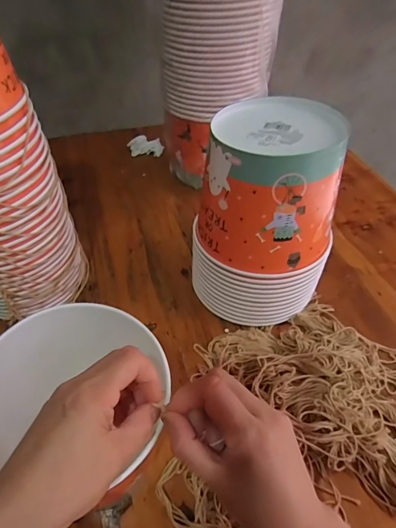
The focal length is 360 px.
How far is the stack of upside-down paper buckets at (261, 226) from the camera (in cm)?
42.8
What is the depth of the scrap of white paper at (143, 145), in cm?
77.0
